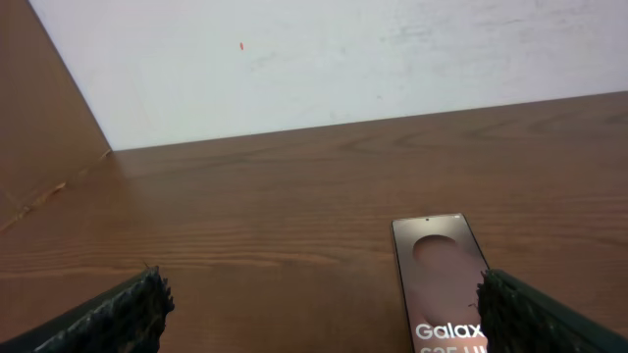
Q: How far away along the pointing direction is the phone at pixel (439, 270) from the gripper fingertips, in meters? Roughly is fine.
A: 0.15 m along the approach axis.
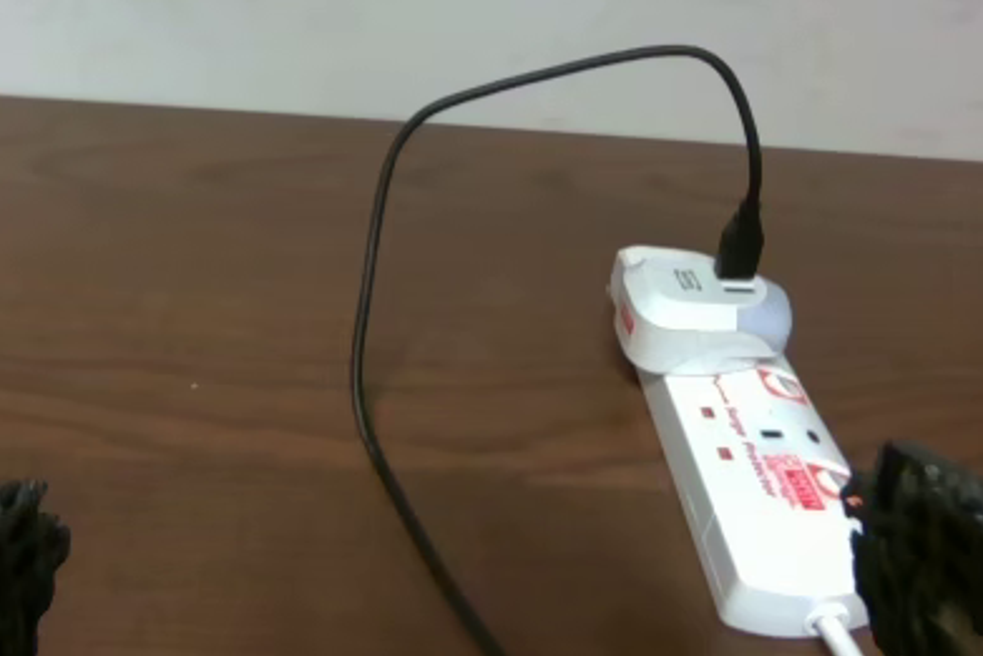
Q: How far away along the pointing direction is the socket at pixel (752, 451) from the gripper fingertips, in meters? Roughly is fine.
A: 0.17 m along the approach axis.
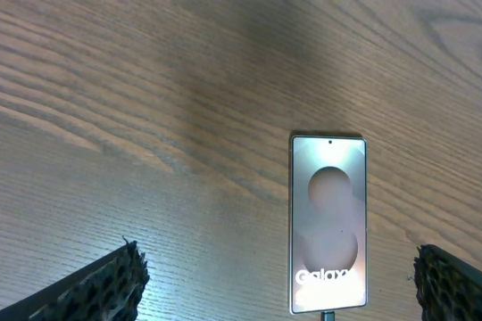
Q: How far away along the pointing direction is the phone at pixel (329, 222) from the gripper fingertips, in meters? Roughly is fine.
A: 0.15 m along the approach axis.
